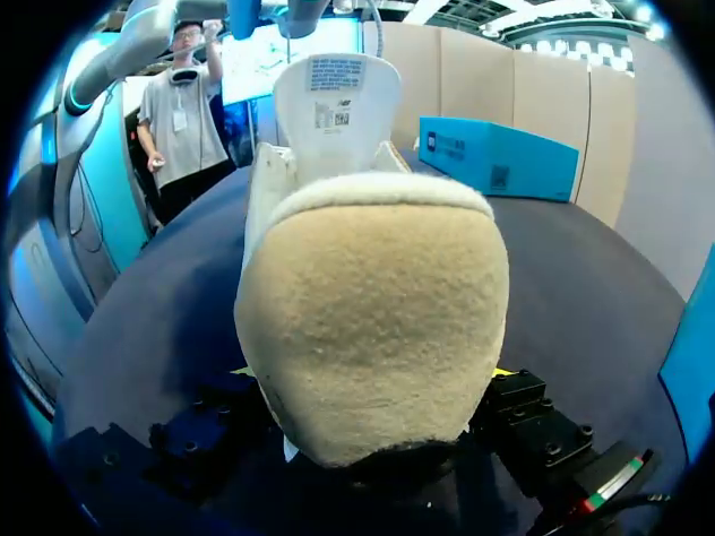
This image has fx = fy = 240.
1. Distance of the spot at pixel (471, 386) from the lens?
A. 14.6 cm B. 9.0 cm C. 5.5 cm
C
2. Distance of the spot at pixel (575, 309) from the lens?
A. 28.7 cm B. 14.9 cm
B
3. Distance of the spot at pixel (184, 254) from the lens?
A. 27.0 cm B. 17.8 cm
A
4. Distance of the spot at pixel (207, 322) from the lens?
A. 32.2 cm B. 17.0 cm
B
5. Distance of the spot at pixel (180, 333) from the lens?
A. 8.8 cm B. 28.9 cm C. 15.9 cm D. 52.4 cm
C
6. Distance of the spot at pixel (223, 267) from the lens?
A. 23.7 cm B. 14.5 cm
A
